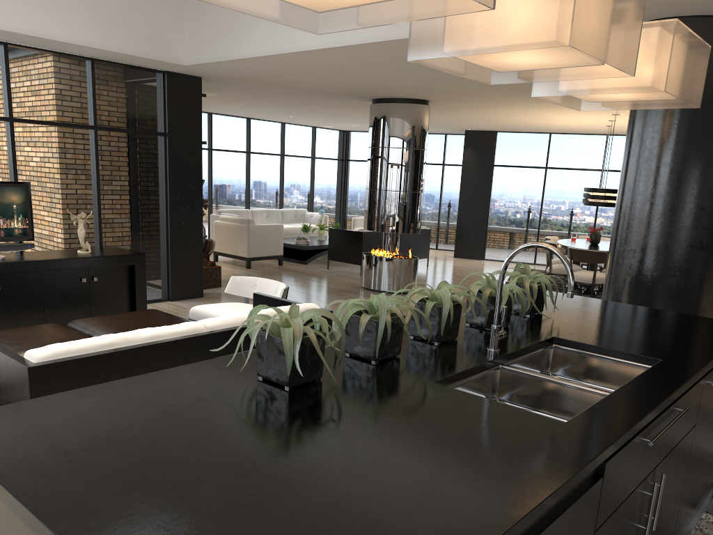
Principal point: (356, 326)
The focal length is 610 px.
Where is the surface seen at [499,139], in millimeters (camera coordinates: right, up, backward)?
(3037, 3962, -13046)

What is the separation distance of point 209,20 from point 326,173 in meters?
8.83

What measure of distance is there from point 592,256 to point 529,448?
8.09m

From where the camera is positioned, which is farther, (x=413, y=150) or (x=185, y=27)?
(x=413, y=150)

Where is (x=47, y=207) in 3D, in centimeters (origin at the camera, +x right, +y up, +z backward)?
(-328, 127, -653)

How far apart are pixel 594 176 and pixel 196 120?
850 centimetres

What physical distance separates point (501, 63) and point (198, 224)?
630 centimetres

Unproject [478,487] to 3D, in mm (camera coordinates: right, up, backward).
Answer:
(249, -329, -1257)

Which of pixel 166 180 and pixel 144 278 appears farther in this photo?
pixel 166 180

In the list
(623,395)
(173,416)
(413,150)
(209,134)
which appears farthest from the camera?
(209,134)

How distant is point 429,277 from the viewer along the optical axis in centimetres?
1080

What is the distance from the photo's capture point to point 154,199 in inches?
293

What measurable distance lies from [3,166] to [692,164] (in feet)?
20.1

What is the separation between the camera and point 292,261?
38.4 feet

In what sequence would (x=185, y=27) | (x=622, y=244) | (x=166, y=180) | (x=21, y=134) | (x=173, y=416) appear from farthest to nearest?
(x=166, y=180), (x=185, y=27), (x=21, y=134), (x=622, y=244), (x=173, y=416)

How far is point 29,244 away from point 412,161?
16.4ft

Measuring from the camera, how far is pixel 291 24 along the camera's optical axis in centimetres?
161

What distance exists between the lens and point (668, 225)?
407 centimetres

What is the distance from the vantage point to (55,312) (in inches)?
240

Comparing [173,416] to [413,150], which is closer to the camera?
[173,416]

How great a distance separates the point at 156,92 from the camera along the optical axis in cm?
720

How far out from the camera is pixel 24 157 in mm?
6265

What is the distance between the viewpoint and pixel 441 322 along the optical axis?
2308mm
